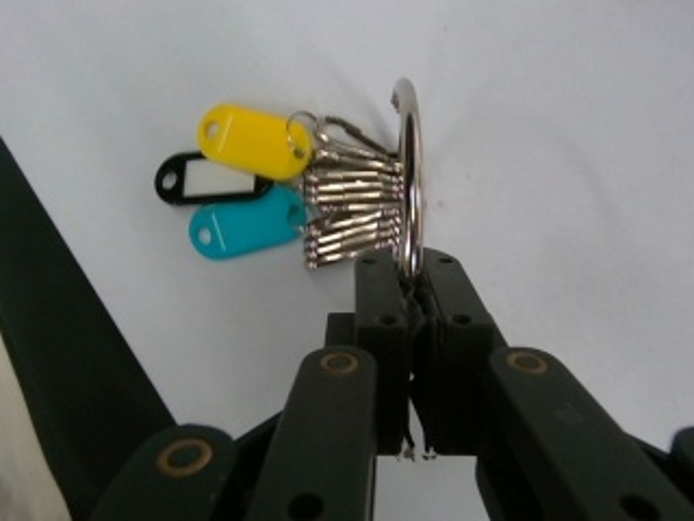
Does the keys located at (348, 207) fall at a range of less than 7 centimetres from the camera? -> no
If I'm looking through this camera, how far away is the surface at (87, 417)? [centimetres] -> 27.6 centimetres
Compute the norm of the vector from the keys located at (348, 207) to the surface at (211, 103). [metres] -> 0.068 metres
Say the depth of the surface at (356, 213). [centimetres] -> 17.1 centimetres
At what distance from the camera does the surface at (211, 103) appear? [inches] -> 7.2 inches
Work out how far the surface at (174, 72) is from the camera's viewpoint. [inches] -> 7.2 inches
